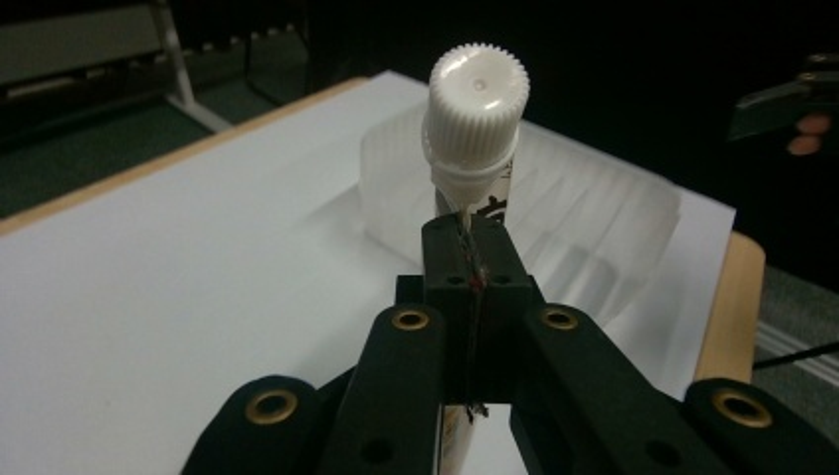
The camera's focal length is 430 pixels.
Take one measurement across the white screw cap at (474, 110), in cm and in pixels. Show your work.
Actual size: about 3.5 cm
Edges: (458, 210), (486, 44)
Apparent size = sqrt((486 - 458)^2 + (210 - 44)^2) = 168 px
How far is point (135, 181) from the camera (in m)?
0.418
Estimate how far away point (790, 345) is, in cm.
114.4
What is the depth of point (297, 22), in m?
2.534
